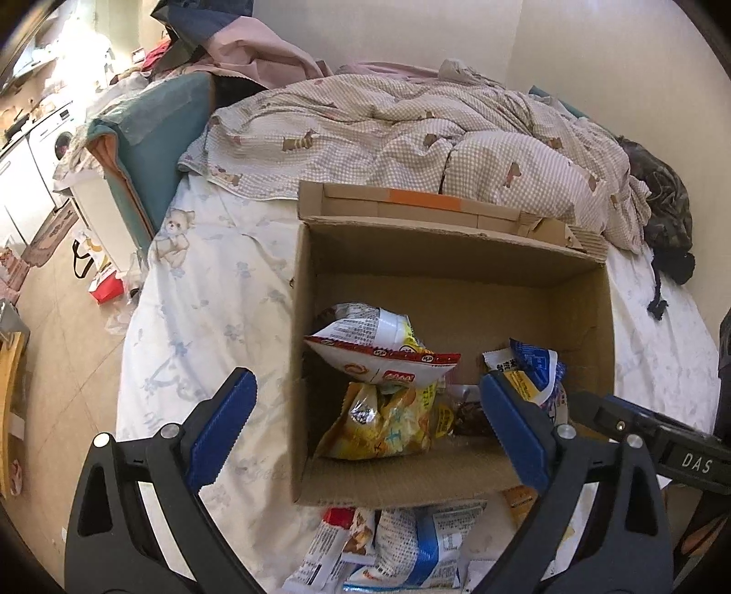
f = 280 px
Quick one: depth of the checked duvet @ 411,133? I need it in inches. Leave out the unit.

17.8

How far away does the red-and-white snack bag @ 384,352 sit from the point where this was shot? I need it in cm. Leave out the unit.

16.9

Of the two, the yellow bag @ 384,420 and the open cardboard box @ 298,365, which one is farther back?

yellow bag

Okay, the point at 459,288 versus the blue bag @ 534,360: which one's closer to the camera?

blue bag @ 534,360

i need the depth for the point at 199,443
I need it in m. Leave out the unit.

0.060

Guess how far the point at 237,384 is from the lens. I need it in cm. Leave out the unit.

9.0

